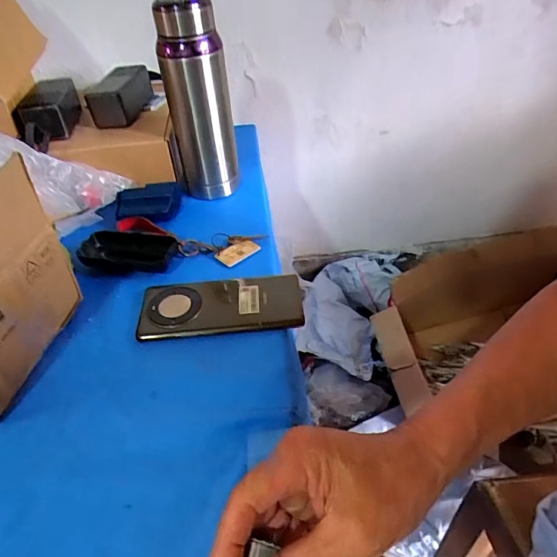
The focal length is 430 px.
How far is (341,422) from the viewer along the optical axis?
3.207 ft

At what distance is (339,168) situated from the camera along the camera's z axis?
93.9 cm

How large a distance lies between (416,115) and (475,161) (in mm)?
208

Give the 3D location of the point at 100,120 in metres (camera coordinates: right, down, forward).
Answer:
(-0.259, -0.229, 0.620)

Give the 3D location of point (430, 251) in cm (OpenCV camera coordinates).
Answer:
(37.0, -6.5, 104.1)

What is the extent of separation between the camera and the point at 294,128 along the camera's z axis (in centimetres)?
81.0

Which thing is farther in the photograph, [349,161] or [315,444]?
[349,161]

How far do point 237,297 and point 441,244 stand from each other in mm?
740

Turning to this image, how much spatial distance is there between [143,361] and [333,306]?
0.650m

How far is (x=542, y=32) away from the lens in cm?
77.2

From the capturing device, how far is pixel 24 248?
367mm

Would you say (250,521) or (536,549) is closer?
(250,521)

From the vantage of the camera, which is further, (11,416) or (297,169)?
(297,169)

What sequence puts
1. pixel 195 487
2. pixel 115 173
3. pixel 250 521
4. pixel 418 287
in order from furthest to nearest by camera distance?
pixel 418 287 → pixel 115 173 → pixel 195 487 → pixel 250 521

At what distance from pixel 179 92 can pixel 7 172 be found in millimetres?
253

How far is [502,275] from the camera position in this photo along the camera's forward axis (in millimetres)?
933

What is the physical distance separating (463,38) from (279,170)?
0.412 meters

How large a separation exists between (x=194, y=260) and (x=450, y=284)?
633 millimetres

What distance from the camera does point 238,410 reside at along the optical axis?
348mm

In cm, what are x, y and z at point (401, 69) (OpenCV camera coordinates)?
(22.9, -38.9, 79.8)

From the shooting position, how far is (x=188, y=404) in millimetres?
356

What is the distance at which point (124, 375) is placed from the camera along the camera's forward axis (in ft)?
1.256

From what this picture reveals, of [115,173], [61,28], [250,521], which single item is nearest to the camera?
[250,521]
